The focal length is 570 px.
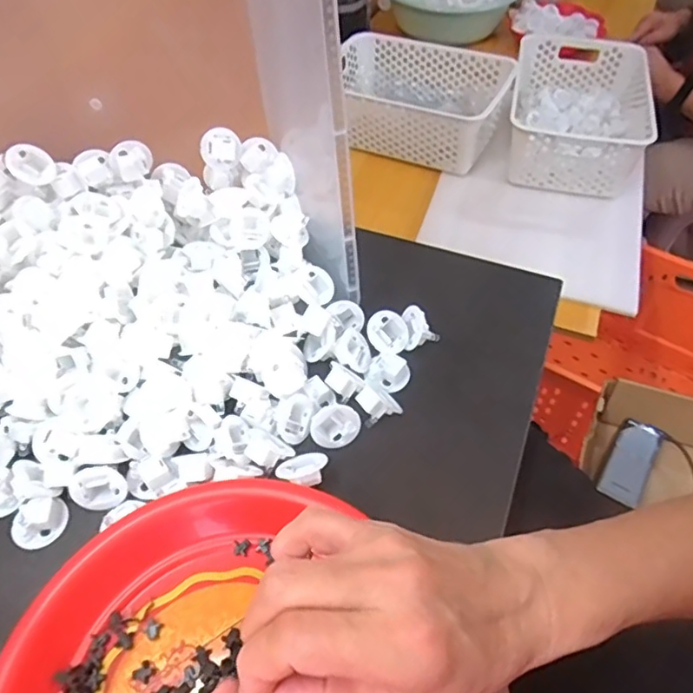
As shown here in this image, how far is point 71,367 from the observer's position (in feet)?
1.314

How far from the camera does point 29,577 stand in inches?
16.15

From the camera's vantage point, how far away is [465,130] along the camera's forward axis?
0.897 metres

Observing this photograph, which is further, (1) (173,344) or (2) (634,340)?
(2) (634,340)

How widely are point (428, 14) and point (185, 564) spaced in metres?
1.238

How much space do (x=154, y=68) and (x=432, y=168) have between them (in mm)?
614

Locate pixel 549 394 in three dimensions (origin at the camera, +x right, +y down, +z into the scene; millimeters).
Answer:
(366, 87, 1037)

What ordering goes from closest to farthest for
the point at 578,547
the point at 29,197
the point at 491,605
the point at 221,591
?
1. the point at 491,605
2. the point at 578,547
3. the point at 221,591
4. the point at 29,197

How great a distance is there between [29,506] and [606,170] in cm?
90.1

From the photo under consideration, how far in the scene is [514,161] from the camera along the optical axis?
0.908 metres

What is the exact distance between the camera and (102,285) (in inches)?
16.43

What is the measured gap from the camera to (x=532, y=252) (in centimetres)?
89.5

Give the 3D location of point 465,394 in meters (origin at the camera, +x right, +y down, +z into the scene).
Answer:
(0.086, 0.035, 0.413)

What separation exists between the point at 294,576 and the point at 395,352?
0.763 ft

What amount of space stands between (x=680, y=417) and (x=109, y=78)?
805mm

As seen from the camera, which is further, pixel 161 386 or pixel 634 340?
pixel 634 340

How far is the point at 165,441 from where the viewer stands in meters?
0.376

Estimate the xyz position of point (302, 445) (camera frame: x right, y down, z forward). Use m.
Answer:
(-0.029, 0.066, 0.385)

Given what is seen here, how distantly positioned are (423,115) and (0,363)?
72.6cm

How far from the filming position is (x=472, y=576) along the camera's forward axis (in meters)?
0.239

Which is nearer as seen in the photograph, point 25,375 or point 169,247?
point 25,375

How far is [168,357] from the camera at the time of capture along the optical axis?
39.9cm

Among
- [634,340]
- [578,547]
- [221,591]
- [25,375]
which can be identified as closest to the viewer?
[578,547]
